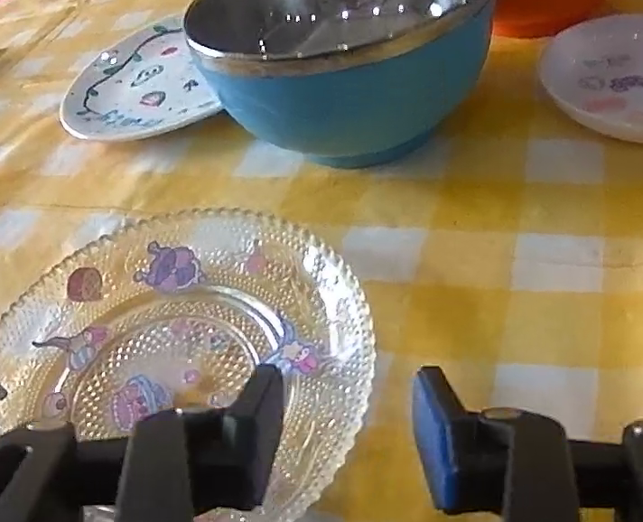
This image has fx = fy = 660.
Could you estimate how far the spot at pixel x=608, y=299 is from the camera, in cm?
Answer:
19.7 cm
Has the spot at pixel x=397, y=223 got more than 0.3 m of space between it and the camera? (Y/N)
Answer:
N
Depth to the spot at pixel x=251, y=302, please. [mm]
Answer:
220 mm
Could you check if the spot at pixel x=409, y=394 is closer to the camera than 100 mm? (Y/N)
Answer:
N
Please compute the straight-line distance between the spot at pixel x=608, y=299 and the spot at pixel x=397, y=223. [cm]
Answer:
8.1 cm
